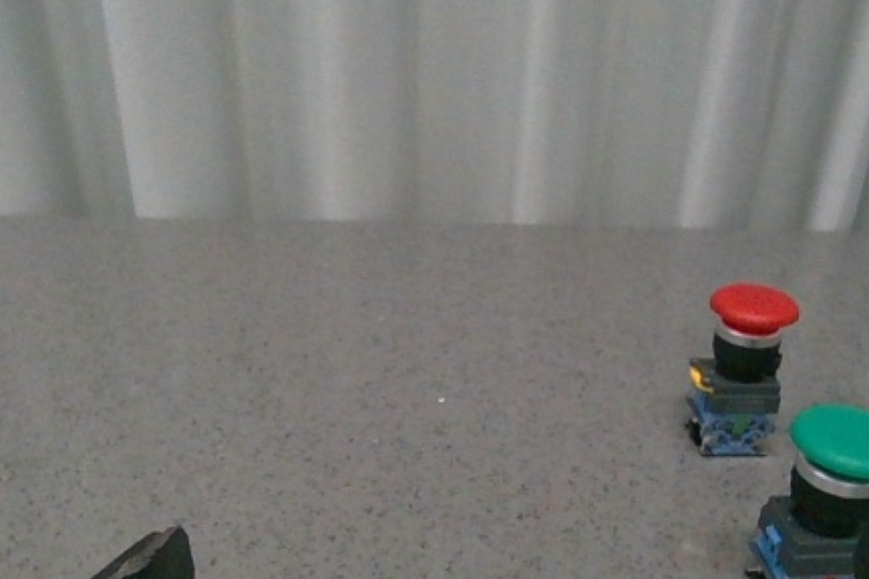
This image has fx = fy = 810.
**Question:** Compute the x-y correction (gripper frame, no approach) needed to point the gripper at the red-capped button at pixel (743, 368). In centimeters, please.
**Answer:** right: 13.2 / down: 11.1

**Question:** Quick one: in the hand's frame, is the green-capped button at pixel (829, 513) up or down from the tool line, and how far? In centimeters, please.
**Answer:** down: 10.8

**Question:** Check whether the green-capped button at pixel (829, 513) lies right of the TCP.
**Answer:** yes

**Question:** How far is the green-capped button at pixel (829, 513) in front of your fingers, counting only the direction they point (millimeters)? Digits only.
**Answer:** 136

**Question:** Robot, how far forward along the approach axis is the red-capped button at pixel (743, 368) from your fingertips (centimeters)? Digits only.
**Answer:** 24.2

